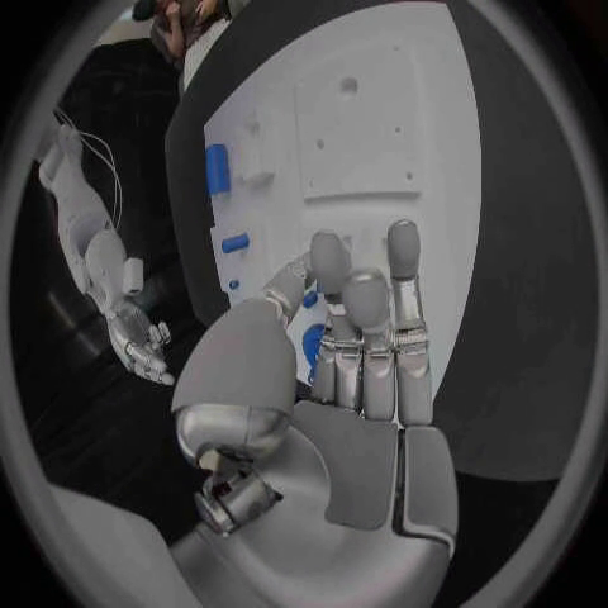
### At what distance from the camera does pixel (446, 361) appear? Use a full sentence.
In this image, the depth of pixel (446, 361) is roughly 5.2 in.

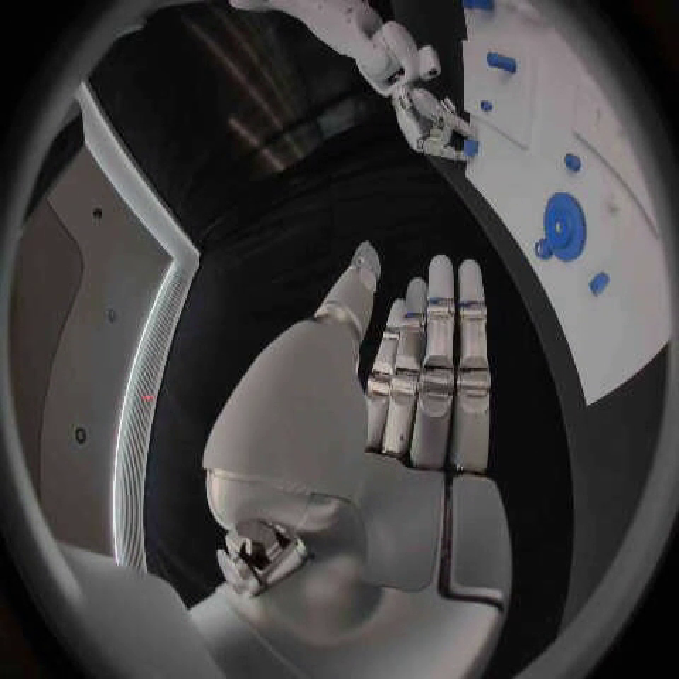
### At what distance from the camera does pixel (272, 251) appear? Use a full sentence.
In this image, the depth of pixel (272, 251) is roughly 41.1 in.

